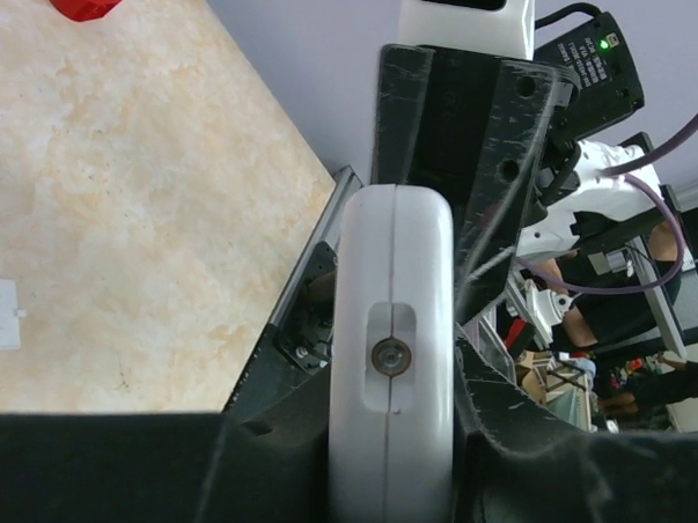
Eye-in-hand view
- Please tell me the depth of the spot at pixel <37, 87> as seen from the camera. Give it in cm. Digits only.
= 44.8
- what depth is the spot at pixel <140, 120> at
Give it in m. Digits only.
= 0.529
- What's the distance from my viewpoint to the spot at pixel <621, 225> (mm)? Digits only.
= 510
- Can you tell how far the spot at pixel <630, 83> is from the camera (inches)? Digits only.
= 9.8
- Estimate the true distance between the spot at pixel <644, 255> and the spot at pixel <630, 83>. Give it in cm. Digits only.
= 82.9
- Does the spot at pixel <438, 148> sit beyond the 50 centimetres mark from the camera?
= no
